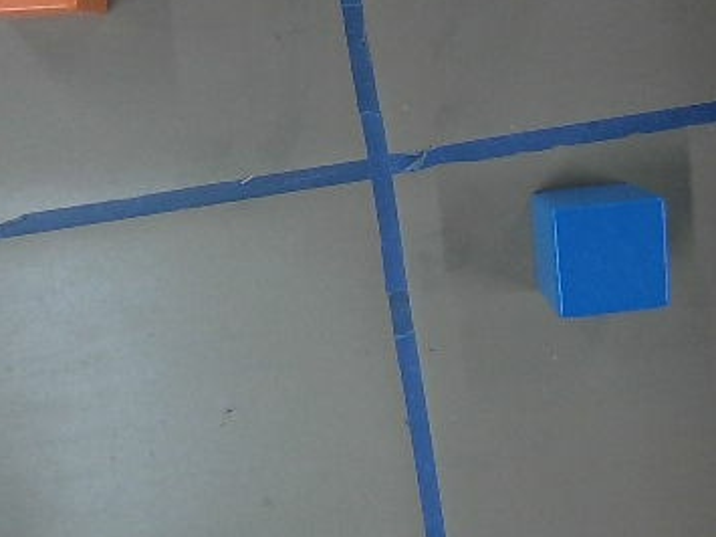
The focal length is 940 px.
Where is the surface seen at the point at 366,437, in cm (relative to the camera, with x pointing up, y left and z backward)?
(-8.5, -0.4, -47.8)

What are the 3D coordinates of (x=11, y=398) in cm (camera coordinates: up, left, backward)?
(-6.5, 17.5, -47.5)

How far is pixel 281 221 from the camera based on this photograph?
455 mm

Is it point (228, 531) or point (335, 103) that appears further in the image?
point (228, 531)

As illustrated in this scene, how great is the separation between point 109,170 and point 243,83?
0.253 feet

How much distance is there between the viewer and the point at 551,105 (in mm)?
442

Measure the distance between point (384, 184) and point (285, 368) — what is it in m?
0.10

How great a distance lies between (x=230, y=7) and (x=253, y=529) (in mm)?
263

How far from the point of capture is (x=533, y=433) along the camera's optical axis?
0.48 meters

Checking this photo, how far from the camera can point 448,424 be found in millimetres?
477

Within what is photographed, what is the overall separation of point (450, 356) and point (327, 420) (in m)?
0.07

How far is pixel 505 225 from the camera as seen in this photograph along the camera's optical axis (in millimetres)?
454

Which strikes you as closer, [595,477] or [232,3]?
[232,3]

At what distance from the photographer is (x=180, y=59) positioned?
1.436ft

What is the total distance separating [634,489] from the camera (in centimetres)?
48.4

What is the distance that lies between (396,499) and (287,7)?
25.1cm

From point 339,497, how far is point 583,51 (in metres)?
0.25

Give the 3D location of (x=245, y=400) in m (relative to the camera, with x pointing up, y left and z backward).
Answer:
(-0.066, 0.057, -0.474)

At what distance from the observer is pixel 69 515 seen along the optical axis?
488 mm

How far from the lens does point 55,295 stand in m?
0.46
